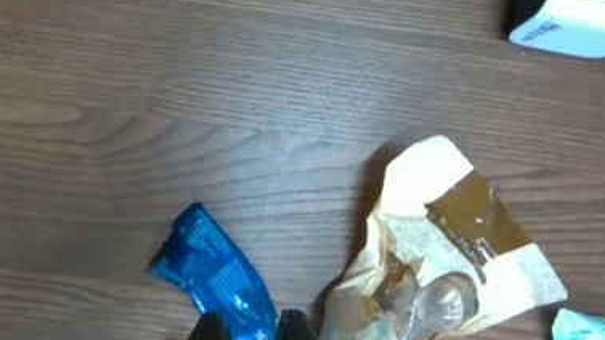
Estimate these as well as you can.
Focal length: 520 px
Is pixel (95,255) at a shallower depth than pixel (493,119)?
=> yes
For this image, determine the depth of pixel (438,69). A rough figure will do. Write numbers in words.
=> four hundred twenty-one millimetres
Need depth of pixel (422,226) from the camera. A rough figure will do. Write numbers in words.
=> three hundred sixty-seven millimetres
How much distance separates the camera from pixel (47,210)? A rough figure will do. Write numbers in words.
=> three hundred sixty-five millimetres
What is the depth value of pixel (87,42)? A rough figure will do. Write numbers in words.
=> three hundred sixty-nine millimetres
